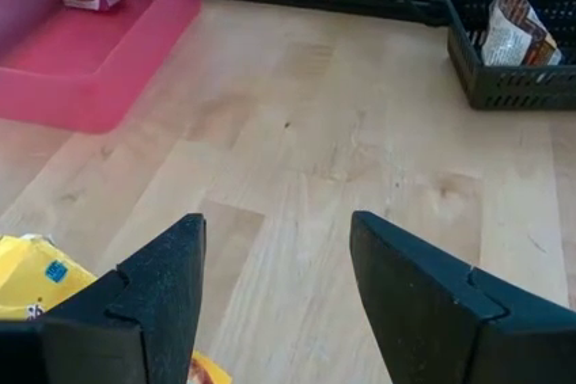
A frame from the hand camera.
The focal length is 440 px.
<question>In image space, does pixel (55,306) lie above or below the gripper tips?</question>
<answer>Below.</answer>
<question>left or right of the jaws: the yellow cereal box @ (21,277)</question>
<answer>Left.</answer>
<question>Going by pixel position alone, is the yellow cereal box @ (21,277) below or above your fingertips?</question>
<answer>Below.</answer>
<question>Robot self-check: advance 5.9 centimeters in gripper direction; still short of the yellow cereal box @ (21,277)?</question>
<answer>No.</answer>
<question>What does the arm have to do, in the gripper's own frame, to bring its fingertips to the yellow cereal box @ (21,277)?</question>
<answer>Left 9.1 centimeters; down 4.6 centimeters; forward 4.2 centimeters.</answer>
